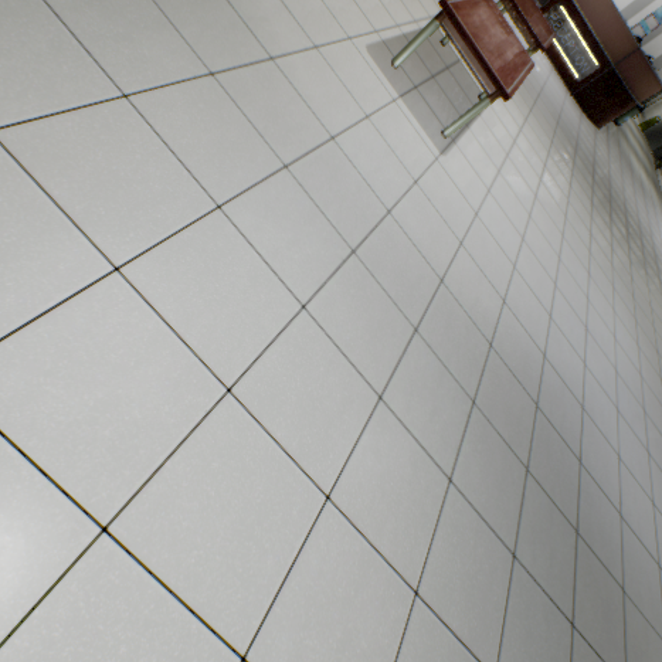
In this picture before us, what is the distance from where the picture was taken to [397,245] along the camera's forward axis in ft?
7.99

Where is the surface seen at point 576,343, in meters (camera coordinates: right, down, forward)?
(1.98, 0.09, 3.69)

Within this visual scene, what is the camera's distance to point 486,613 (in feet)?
6.18

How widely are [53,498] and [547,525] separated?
2314mm

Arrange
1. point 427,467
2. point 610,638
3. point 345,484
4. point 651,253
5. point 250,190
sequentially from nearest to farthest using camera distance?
point 345,484 < point 250,190 < point 427,467 < point 610,638 < point 651,253

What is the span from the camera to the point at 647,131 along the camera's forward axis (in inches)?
631

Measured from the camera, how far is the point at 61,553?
40.8 inches

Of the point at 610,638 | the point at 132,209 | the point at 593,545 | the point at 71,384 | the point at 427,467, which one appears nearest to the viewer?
the point at 71,384

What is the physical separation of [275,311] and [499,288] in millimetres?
1968

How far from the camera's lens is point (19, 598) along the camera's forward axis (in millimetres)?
965

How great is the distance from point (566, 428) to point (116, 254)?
2.85m

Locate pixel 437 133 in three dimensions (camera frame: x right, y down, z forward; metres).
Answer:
(0.81, -1.51, 3.39)

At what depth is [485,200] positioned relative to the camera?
3535 millimetres

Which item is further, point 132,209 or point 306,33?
point 306,33

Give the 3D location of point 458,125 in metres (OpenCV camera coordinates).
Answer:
(0.95, -1.55, 3.33)

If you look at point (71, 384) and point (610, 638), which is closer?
point (71, 384)

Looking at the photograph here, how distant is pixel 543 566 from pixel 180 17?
3050mm

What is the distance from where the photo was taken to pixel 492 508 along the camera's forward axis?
2158mm

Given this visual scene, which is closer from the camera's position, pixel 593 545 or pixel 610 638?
pixel 610 638

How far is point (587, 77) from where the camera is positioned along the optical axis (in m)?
8.13

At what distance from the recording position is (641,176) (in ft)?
36.0

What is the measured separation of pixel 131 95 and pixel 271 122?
2.21ft

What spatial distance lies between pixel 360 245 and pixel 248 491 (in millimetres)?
1282
